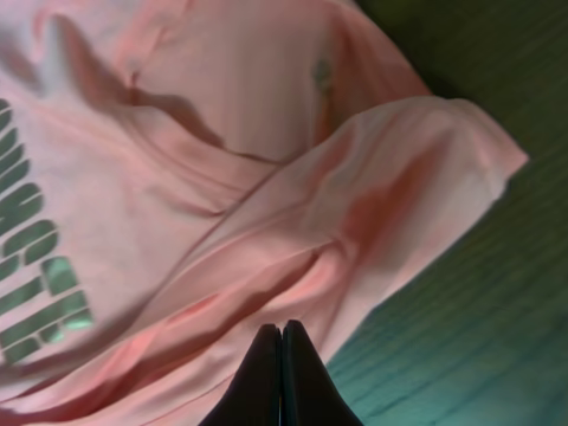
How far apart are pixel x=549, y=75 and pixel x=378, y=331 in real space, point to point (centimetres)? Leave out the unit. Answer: 12.8
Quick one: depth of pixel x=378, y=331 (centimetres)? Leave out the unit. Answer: 16.9
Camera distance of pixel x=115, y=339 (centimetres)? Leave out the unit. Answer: 19.3
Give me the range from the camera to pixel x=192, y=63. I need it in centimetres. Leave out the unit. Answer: 18.8
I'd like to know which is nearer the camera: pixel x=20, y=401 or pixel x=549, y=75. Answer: pixel x=549, y=75
